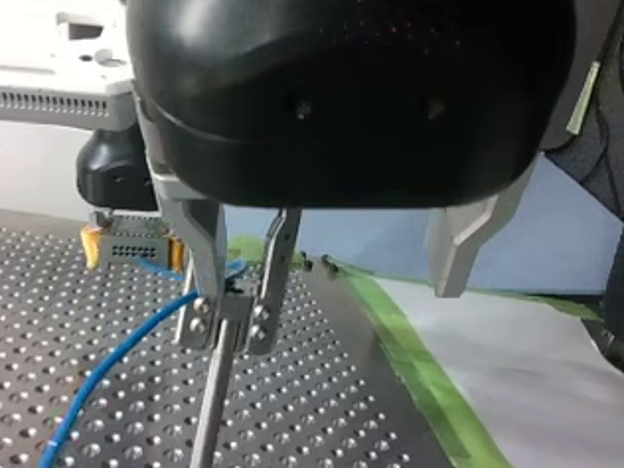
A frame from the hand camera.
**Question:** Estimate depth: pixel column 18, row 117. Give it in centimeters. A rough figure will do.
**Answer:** 27 cm.

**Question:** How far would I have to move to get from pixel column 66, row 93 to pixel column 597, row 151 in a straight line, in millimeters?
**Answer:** 999 mm.

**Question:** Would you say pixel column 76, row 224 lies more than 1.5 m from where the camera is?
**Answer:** No.

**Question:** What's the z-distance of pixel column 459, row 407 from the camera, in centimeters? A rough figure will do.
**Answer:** 41 cm.

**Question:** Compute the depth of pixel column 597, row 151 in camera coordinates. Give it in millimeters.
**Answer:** 1058 mm.

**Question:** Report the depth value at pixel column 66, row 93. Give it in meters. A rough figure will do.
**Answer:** 0.26 m.

